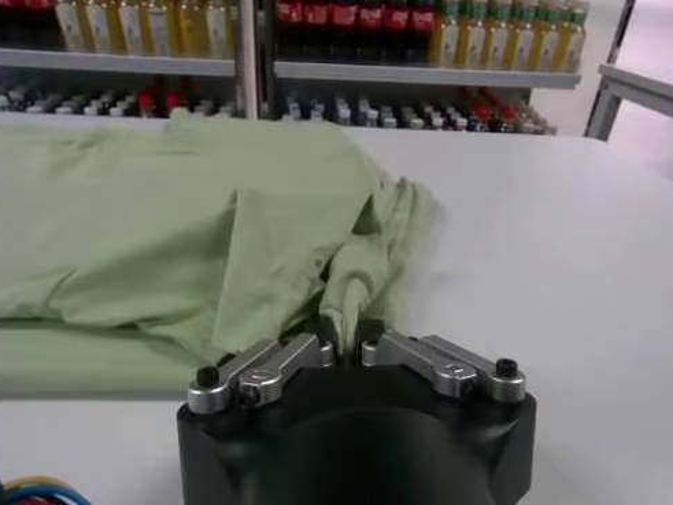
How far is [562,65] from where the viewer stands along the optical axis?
4.016 ft

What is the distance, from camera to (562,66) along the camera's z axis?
1226mm

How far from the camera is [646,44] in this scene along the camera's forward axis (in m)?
1.741

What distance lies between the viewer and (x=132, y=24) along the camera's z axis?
116.4 centimetres

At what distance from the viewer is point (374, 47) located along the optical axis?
121.0cm

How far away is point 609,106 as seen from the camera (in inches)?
43.57

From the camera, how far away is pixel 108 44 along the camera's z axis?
46.15 inches
